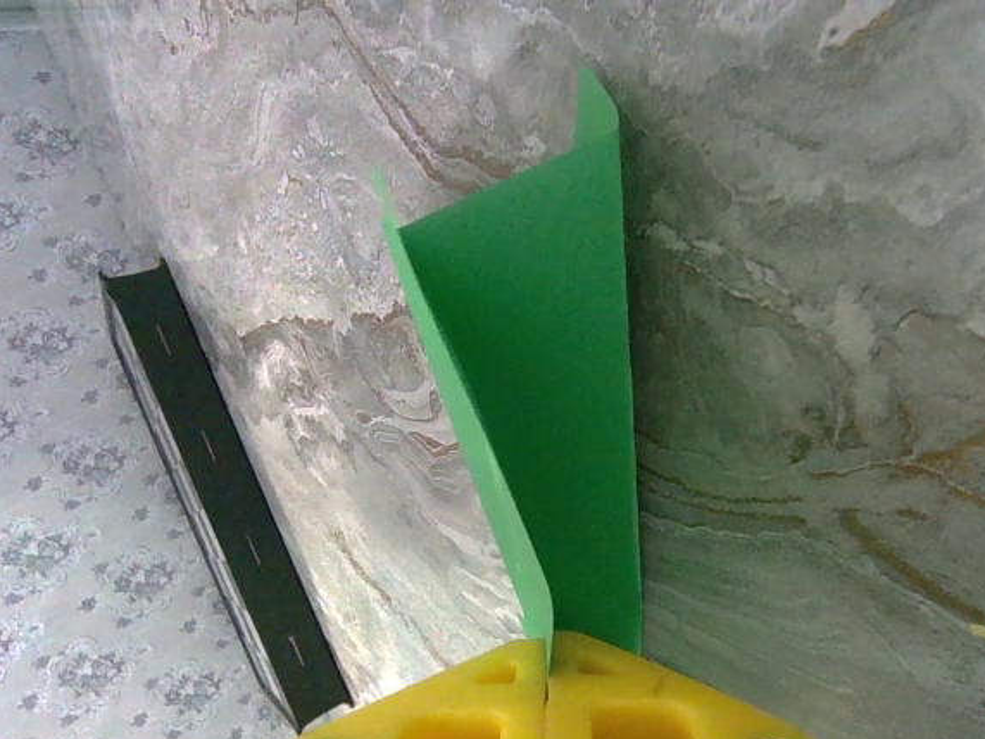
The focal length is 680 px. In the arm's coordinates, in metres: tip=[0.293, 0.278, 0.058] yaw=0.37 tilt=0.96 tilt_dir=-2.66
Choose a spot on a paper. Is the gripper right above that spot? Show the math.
Paper: pixel (537, 382)
Where the gripper would land: (743, 548)
Gap right in the picture ≈ -0.025 m
Gap up in the picture ≈ 0.030 m
Picture right, in the arm's axes = (cos(yaw), sin(yaw)) = (cos(0.37), sin(0.37)) = (0.932, 0.362)
Picture up, in the arm's axes = (-sin(yaw), cos(yaw)) = (-0.362, 0.932)
Move = gap right · picture right + gap up · picture up = -0.025 · (0.932, 0.362) + 0.030 · (-0.362, 0.932) = (-0.034, 0.019) m
New position = tip + move = (0.293, 0.278) + (-0.034, 0.019) = (0.259, 0.297) m
Length of the move = √((-0.034)² + 0.019²) = 0.039 m
Lined up (within 0.02 m)? 0.039 ≥ 0.02, so no
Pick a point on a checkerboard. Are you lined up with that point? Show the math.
Checkerboard: pixel (207, 465)
Where the gripper would land: (743, 548)
Gap right in the picture ≈ -0.407 m
Gap up in the picture ≈ -0.191 m (measured in the arm's xy plane; from this camera angle, the point appears above the landing spot)
Picture right, in the arm's axes = (cos(yaw), sin(yaw)) = (cos(0.37), sin(0.37)) = (0.932, 0.362)
Picture up, in the arm's axes = (-sin(yaw), cos(yaw)) = (-0.362, 0.932)
Move = gap right · picture right + gap up · picture up = -0.407 · (0.932, 0.362) + (-0.191) · (-0.362, 0.932) = (-0.310, -0.325) m
New position = tip + move = (0.293, 0.278) + (-0.310, -0.325) = (-0.017, -0.047) m
Length of the move = √((-0.310)² + (-0.325)²) = 0.449 m
Lined up (within 0.02 m)? 0.449 ≥ 0.02, so no
